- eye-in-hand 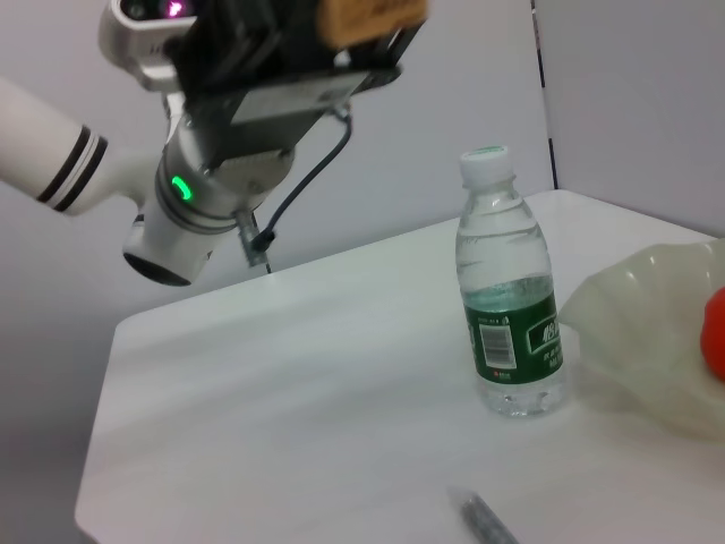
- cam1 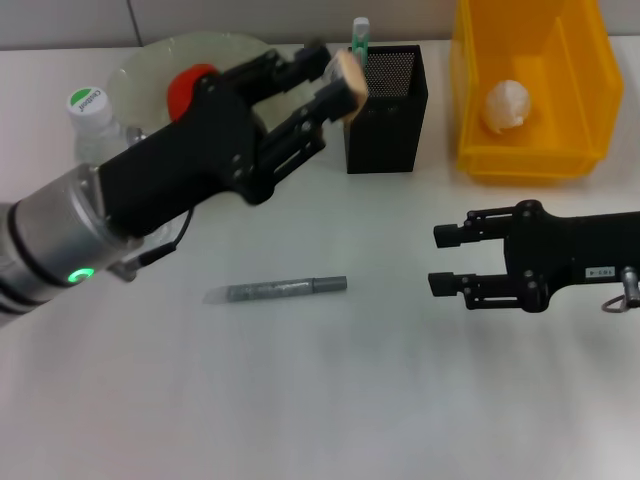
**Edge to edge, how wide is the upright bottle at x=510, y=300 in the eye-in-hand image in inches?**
2.3

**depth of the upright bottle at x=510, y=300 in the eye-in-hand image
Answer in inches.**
16.8

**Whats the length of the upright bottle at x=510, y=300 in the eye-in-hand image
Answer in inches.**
7.0

